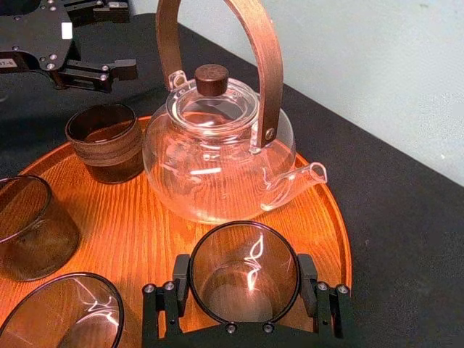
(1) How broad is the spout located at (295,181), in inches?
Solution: 0.7
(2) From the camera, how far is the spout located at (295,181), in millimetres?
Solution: 211
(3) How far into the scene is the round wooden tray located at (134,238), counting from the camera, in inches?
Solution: 10.2
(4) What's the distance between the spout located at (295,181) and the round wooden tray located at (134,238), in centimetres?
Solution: 15.3
